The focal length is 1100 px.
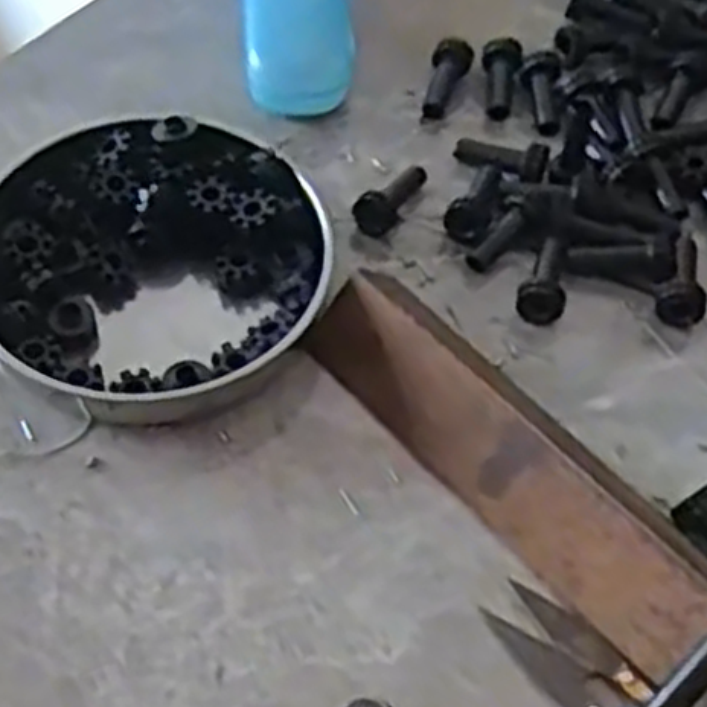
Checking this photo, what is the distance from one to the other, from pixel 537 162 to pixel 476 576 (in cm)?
19.2

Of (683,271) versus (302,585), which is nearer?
(302,585)

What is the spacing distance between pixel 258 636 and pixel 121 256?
166 millimetres

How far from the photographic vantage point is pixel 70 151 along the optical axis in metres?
0.450

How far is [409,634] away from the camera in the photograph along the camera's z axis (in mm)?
361

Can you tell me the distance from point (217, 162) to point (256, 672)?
206 millimetres

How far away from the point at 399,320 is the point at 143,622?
14.1 centimetres

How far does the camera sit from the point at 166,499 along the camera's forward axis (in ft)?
1.263

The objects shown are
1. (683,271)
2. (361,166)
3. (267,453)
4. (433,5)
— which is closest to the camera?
(267,453)

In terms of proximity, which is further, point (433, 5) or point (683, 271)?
point (433, 5)

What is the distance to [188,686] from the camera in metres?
0.344

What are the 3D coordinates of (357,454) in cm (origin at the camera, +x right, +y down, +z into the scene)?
(0.1, 3.6, 39.5)

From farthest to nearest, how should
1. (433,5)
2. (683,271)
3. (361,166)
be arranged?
1. (433,5)
2. (361,166)
3. (683,271)

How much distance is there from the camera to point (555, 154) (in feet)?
1.603

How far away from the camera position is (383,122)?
1.671 ft

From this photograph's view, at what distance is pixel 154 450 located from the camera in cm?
39.8

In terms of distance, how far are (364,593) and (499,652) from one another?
46mm

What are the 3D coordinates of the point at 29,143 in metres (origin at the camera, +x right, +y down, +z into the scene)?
(-0.136, -0.088, 0.447)

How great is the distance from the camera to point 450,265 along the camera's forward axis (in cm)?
45.6

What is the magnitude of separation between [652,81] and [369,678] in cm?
31.0

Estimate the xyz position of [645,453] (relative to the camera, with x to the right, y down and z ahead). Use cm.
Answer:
(10.3, 3.6, 41.1)

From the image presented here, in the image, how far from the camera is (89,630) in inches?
13.90

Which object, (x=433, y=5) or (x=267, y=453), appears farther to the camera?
(x=433, y=5)
